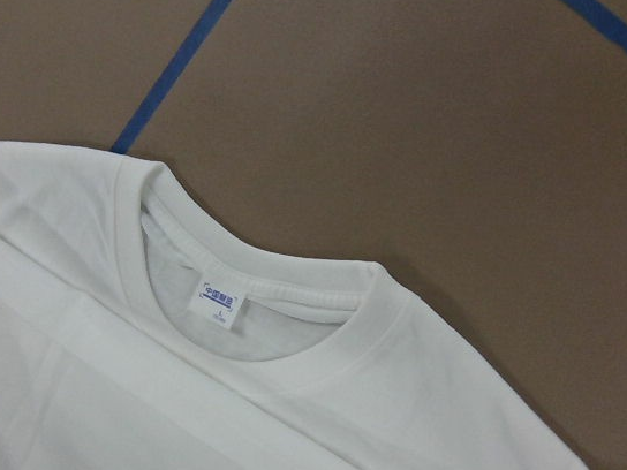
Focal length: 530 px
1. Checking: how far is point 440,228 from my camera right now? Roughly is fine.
29cm
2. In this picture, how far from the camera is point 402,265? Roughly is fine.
29cm
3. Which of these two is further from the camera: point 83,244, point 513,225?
point 83,244
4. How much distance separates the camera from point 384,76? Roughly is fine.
29cm
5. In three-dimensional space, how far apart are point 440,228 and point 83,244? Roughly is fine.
22cm
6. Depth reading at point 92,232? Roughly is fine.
34cm
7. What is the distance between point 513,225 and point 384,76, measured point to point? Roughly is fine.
10cm
